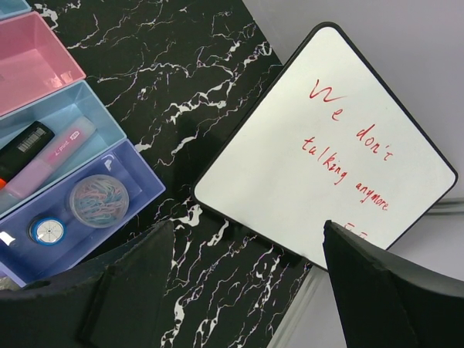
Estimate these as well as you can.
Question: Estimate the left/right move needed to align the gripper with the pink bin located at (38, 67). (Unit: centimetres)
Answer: Left: 24.7 cm.

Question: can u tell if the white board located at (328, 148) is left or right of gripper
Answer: Right.

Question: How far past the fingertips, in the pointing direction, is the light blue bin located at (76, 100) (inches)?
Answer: 9.2 in.

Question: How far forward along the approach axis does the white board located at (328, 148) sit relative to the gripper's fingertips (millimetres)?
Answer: 257 mm.

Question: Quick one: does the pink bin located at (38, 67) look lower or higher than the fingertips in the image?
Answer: Higher.

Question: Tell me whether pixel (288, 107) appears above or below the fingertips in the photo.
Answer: Above.

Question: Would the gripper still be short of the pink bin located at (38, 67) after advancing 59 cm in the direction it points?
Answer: No.

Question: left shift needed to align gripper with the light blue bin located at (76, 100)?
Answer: Yes.

